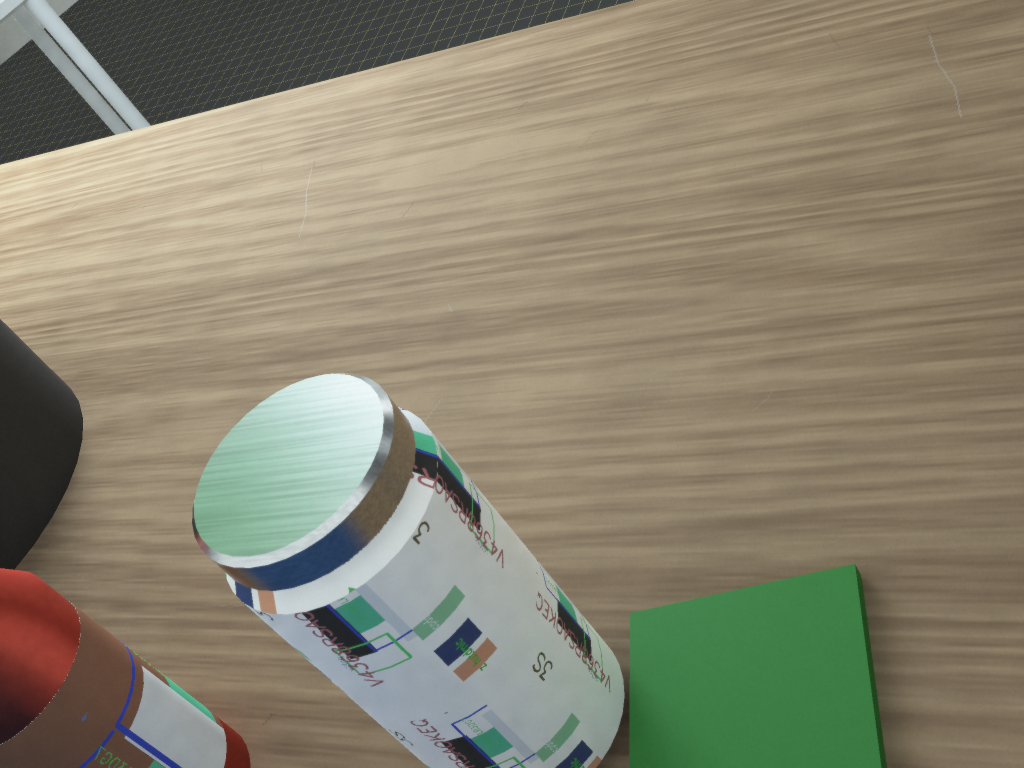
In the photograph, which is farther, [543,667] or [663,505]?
[663,505]

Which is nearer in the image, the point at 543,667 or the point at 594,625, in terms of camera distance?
the point at 543,667

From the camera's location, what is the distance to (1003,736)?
37.0cm

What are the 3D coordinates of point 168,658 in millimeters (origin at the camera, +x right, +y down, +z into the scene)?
(-142, 113, 555)

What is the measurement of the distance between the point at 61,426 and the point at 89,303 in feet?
0.420

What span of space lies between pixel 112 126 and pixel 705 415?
91.21 inches

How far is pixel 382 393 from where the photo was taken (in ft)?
1.163

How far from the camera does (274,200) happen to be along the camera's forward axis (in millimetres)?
764

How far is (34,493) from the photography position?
65.4cm

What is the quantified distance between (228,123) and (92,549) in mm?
335

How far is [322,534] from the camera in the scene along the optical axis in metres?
0.330

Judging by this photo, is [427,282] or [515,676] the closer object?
[515,676]

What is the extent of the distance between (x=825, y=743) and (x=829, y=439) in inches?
4.62

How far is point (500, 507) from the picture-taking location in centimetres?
52.0

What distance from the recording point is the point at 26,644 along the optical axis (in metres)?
0.414

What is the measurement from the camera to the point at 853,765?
0.378 meters

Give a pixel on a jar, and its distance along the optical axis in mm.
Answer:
[404, 582], 345 mm

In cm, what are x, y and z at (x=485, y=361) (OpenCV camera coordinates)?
(-1.1, -1.0, 58.2)
